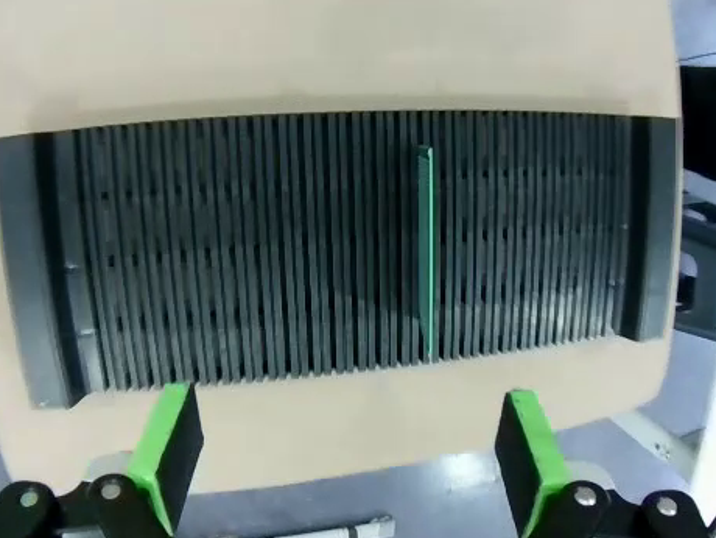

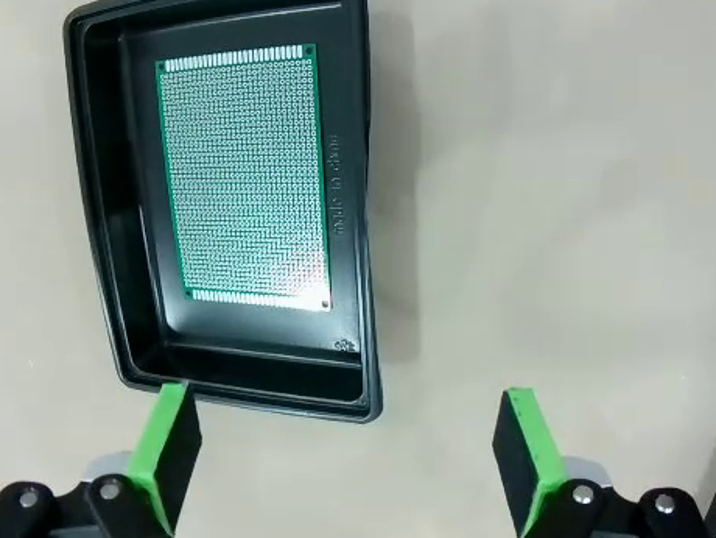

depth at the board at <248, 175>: 249mm
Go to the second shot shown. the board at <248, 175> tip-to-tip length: 119mm
